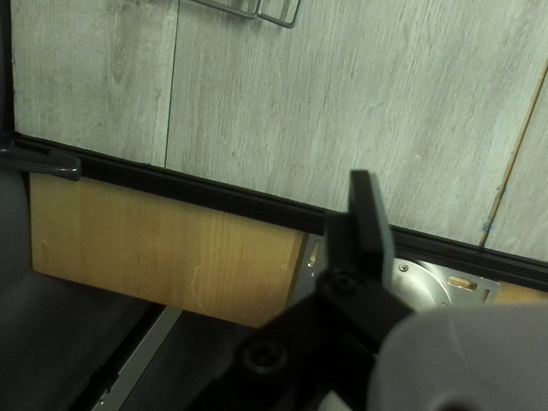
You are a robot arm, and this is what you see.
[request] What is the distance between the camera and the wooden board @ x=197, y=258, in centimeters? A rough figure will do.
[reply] 52 centimeters
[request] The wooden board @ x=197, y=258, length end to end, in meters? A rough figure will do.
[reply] 0.28 meters
